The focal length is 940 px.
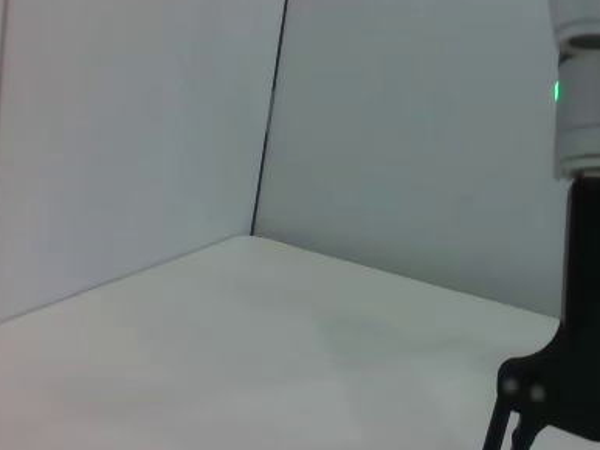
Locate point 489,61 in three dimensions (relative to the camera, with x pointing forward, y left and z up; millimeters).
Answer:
(861, -173, 150)

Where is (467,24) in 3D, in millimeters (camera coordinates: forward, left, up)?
(861, -153, 184)

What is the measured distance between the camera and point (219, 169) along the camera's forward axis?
875 millimetres

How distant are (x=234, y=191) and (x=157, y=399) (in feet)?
1.185

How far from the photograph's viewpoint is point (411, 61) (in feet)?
2.906

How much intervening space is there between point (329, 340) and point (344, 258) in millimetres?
233

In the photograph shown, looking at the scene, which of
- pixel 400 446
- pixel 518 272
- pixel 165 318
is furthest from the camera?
pixel 518 272

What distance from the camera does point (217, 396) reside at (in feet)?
1.967

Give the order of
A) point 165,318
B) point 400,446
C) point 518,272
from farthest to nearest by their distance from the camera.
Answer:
point 518,272 → point 165,318 → point 400,446

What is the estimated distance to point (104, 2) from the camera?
65.3 cm

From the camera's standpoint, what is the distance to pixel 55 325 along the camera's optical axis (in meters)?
0.664

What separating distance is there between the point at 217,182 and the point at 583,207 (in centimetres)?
57.9

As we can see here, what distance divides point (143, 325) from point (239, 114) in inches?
10.44

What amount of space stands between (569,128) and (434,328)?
468 mm

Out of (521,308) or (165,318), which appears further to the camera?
(521,308)

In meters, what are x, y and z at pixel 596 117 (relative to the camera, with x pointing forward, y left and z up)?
(0.326, -0.103, 0.038)

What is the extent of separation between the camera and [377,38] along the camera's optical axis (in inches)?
35.14

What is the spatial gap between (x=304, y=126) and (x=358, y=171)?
70 mm

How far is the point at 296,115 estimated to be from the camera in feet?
3.067

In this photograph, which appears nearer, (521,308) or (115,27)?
(115,27)

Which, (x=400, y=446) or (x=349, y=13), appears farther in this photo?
(x=349, y=13)

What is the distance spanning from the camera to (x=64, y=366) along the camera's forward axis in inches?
23.79

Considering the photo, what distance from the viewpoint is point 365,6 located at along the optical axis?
2.923ft
